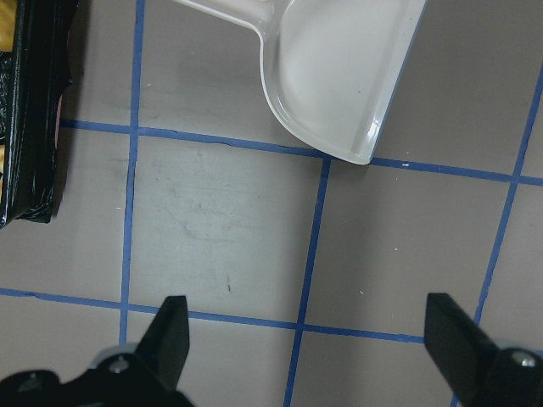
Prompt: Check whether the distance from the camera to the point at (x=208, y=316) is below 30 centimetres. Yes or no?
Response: no

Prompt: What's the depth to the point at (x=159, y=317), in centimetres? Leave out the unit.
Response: 12.2

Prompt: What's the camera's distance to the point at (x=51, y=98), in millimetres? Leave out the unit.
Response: 437

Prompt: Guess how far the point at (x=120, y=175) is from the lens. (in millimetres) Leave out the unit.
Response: 495

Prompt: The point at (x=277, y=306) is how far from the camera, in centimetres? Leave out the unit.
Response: 53.6

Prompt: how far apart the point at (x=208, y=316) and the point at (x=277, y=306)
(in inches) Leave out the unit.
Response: 3.8

